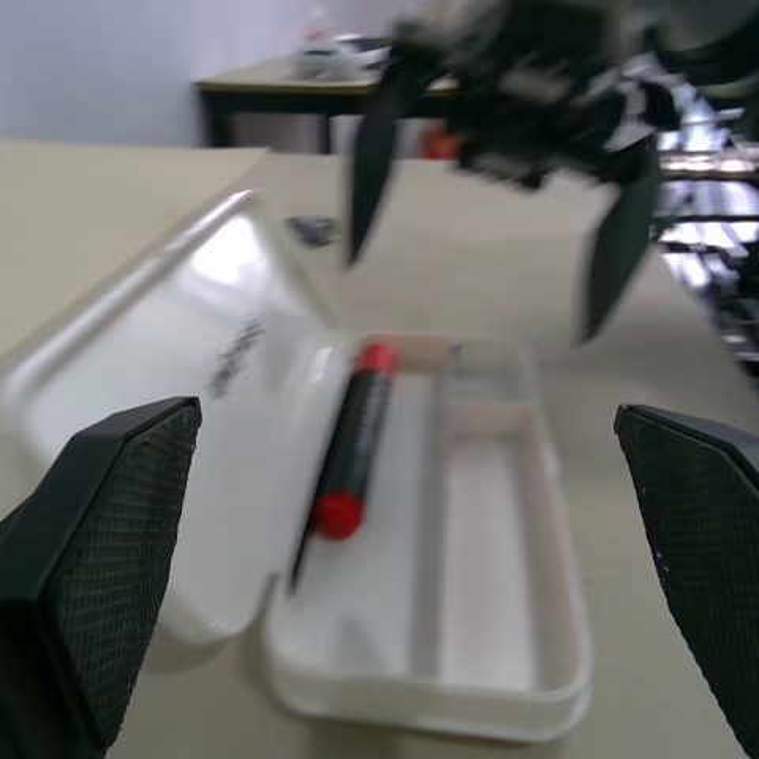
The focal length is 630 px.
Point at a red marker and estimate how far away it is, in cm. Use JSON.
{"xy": [347, 443], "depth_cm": 26.1}
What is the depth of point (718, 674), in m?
0.074
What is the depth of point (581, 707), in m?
0.170
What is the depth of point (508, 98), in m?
0.218
